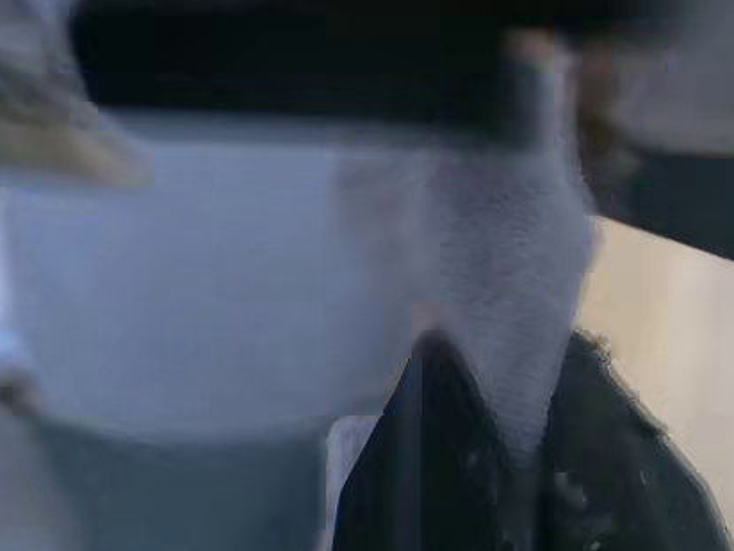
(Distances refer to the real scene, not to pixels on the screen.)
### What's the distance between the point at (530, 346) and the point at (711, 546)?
2.5 cm

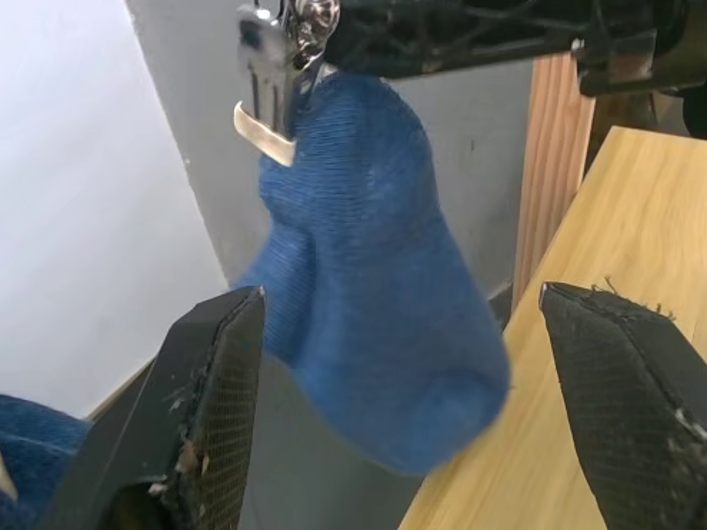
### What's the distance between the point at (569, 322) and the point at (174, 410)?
6.4 cm

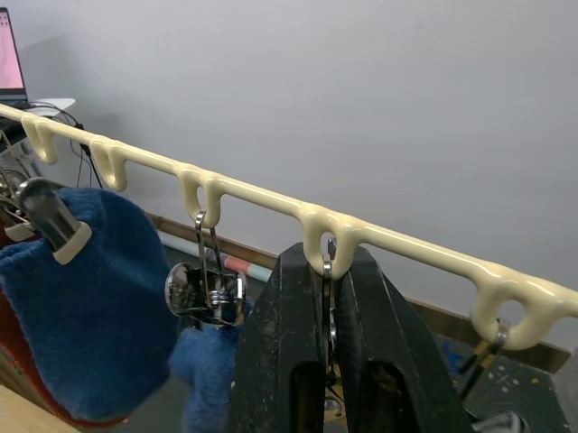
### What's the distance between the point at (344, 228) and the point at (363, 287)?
1.4 cm

